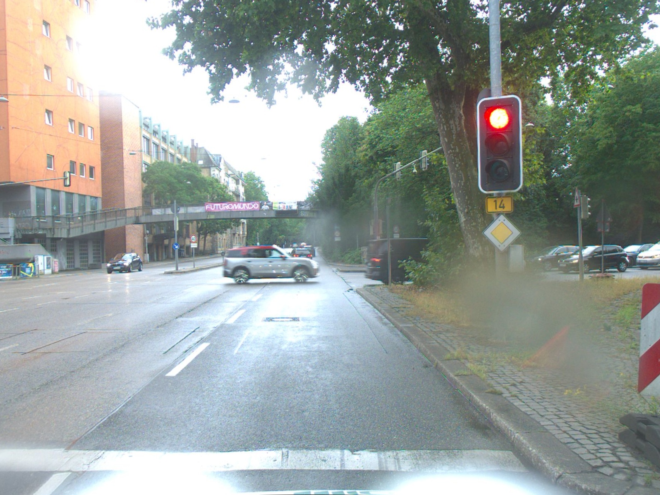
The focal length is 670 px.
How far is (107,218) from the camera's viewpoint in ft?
213

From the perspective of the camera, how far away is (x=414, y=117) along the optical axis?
52.5 meters

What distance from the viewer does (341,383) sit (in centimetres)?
770

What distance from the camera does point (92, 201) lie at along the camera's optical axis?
227 ft

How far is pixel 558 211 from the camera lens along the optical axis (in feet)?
213

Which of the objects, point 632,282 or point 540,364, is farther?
point 632,282

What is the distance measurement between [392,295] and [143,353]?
1051 cm

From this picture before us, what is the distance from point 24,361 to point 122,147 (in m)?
71.7

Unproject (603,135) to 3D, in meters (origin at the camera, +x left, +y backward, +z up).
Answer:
(-23.09, -56.94, 9.08)

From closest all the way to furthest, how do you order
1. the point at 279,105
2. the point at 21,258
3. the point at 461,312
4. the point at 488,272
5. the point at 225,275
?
the point at 461,312 < the point at 488,272 < the point at 279,105 < the point at 225,275 < the point at 21,258

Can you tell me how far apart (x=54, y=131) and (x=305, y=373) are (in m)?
60.4

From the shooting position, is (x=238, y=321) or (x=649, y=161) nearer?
(x=238, y=321)

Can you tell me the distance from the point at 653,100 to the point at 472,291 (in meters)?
46.3

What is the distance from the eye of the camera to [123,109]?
77.4m

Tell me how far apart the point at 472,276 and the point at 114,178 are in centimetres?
6314

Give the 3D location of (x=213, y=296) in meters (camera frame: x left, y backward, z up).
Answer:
(3.83, -21.88, -1.54)

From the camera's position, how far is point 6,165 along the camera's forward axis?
179 feet

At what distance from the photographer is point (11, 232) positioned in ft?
178

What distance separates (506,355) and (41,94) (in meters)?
60.0

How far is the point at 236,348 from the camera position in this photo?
34.1ft

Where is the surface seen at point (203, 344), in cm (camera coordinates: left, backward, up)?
(200, -1052, -147)

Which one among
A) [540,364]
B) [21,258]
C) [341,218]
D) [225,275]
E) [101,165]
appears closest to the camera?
[540,364]

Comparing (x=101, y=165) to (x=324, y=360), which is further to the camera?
(x=101, y=165)
